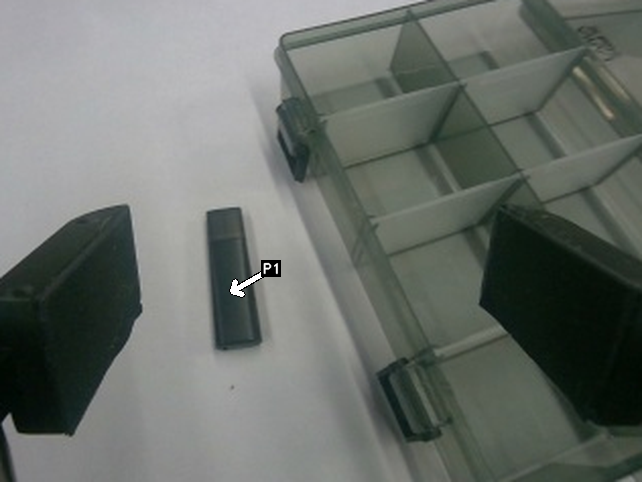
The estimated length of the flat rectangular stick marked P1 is 0.059 m.
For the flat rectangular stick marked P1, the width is 0.017 m.
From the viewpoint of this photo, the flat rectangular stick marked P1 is 0.178 m away.
